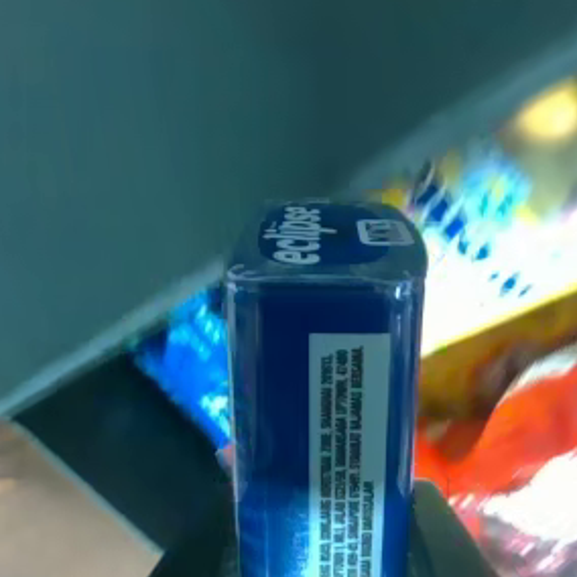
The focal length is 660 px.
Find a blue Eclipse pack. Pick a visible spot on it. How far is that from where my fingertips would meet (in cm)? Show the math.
Where the fingertips would meet: pixel (309, 533), depth ≈ 9.5 cm
Blue Eclipse pack: pixel (328, 263), depth ≈ 6.8 cm
Forward = object depth - fingertip depth = 6.8 - 9.5 = -2.7 cm
Right of the fingertips ≈ 0.2 cm
Down from the fingertips ≈ -3.8 cm
Distance = sqrt(forward^2 + right^2 + down^2) = sqrt((-2.7)^2 + 0.2^2 + (-3.8)^2) = 4.7 cm
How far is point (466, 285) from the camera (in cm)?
16.3
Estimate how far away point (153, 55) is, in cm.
15.1
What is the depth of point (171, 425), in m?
0.248
